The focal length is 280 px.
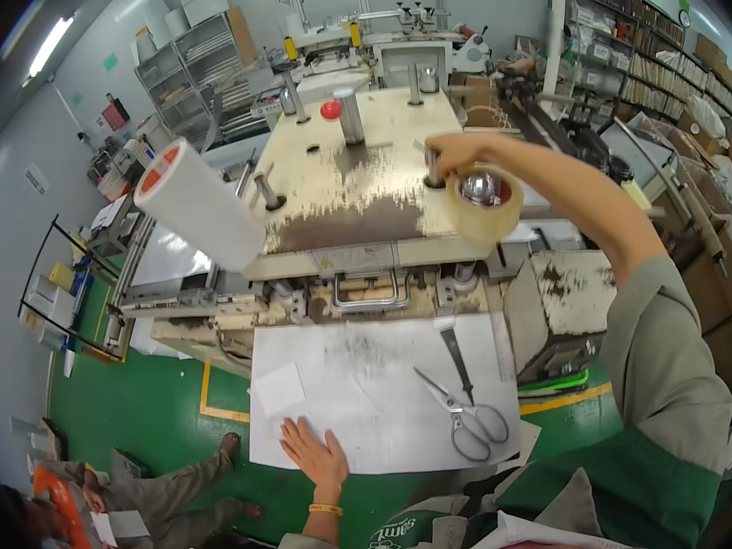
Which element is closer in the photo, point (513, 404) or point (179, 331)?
point (513, 404)

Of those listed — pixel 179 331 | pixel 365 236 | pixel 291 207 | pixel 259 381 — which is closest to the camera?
pixel 365 236

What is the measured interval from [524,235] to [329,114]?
0.446m

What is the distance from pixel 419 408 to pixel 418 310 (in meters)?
0.197

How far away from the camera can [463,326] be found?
0.515 meters

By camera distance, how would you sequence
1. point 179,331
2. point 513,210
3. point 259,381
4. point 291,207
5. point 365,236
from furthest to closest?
1. point 179,331
2. point 259,381
3. point 291,207
4. point 365,236
5. point 513,210

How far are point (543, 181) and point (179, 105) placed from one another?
4022 mm

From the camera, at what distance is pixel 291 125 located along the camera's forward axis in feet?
2.034

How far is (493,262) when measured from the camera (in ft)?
1.640

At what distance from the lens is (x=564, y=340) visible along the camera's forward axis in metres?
0.319

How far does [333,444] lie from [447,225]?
415 mm

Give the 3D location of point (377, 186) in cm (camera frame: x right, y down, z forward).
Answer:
(1.8, -14.2, 44.3)

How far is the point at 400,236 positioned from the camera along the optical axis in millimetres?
388

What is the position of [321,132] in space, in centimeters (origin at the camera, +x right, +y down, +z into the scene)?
(-10.3, -32.0, 57.3)

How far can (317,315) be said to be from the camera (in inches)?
23.04

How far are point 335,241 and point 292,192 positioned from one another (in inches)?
6.00

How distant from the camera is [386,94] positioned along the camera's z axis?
0.626 metres

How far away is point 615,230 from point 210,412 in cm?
201.4

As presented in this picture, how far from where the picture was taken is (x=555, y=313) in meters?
0.332

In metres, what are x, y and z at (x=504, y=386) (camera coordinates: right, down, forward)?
(0.249, 0.204, 0.440)

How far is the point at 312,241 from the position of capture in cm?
40.8

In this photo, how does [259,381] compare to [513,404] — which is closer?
[513,404]
